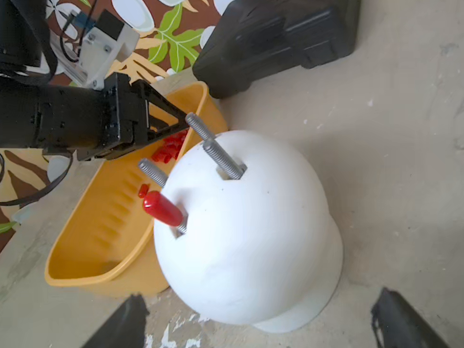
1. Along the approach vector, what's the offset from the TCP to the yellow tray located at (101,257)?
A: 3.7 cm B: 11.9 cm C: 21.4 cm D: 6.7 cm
C
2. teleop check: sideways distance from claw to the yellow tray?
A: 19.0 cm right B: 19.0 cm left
B
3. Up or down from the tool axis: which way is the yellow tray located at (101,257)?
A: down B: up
A
